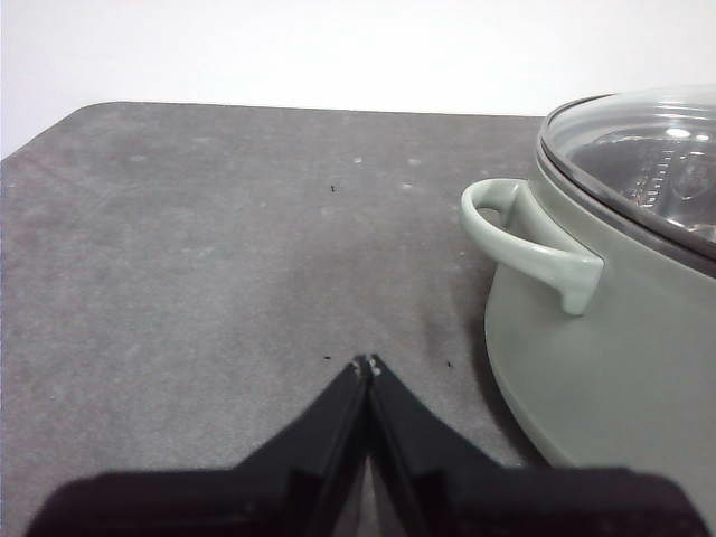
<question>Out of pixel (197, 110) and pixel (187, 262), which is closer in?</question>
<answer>pixel (187, 262)</answer>
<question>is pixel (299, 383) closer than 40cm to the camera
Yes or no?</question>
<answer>yes</answer>
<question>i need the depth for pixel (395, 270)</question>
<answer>39.5cm or so.</answer>
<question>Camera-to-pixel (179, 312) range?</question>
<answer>Pixel (179, 312) sits about 33.8cm away.</answer>
